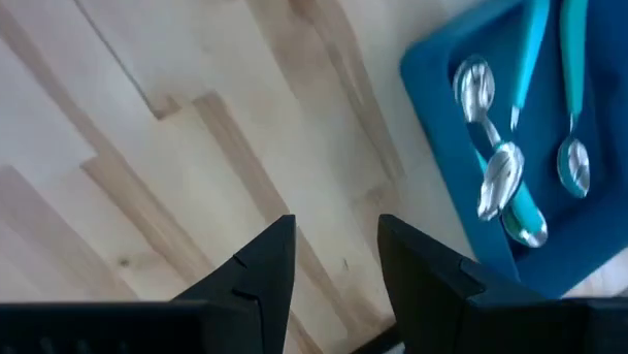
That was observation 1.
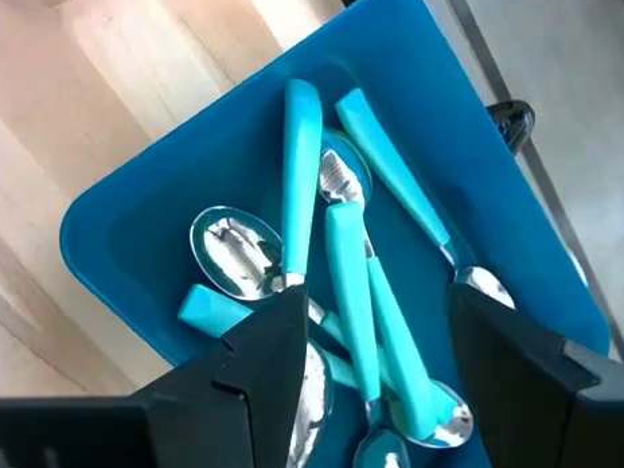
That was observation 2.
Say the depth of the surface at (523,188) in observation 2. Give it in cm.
It's 23.6 cm away.
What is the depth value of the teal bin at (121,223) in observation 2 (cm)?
About 20.6 cm.
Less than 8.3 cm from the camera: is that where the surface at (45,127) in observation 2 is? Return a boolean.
false
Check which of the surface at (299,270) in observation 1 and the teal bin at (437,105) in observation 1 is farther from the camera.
The surface at (299,270) in observation 1 is more distant.
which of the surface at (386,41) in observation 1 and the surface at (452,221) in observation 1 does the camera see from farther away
I'd go with the surface at (452,221) in observation 1.
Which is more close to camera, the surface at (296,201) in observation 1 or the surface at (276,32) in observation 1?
Pretty sure it's the surface at (276,32) in observation 1.
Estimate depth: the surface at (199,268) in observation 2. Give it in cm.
I'd say 22.1 cm.
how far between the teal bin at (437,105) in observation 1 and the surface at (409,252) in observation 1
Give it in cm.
The distance is about 16.7 cm.
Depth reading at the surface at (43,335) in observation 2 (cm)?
Somewhere near 19.6 cm.
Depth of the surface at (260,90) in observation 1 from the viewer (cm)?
About 23.3 cm from the camera.
